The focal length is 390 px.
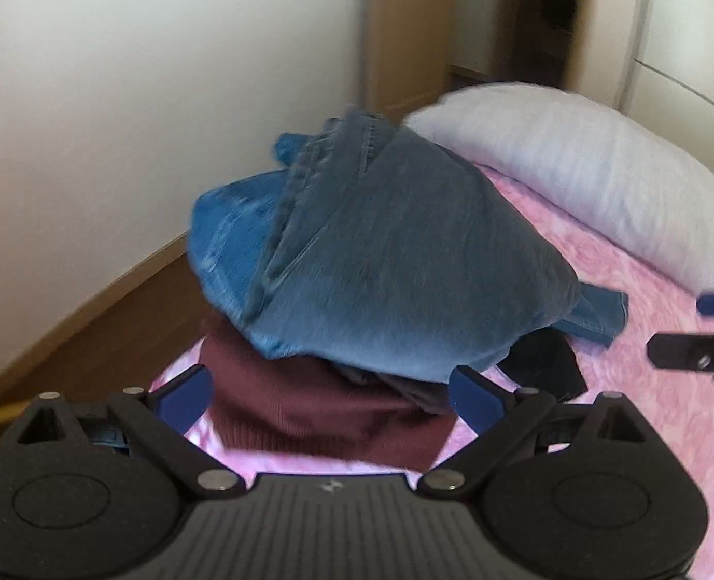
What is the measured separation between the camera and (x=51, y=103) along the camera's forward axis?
74.2 cm

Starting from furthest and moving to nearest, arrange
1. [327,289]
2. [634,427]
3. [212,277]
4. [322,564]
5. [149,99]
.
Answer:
[149,99] > [212,277] > [327,289] > [634,427] > [322,564]

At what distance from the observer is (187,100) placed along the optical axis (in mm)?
1151

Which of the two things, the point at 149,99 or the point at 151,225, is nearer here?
the point at 149,99

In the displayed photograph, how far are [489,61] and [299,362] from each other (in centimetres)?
395.3

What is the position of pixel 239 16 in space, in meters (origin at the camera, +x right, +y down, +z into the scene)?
(-0.426, -1.022, 1.113)

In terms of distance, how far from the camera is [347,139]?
0.296m

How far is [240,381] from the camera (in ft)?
1.303

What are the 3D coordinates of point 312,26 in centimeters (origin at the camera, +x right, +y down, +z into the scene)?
(-18.4, -118.3, 141.6)

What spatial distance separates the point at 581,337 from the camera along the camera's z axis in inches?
21.05

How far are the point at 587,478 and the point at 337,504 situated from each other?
46 mm

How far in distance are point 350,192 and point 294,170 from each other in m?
0.048

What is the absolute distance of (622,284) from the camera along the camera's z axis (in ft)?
2.100

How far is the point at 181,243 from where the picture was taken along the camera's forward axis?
1452 millimetres

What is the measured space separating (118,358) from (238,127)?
1015mm

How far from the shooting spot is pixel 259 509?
2.07 inches

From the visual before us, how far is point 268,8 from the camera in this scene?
1184mm

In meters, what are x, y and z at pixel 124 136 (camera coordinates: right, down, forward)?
(-0.766, -0.507, 1.018)

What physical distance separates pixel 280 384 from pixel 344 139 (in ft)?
0.833

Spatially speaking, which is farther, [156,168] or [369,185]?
[156,168]

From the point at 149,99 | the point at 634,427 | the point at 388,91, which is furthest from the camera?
the point at 388,91

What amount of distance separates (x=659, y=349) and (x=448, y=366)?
0.212 m

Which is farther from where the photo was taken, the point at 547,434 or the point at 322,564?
the point at 547,434
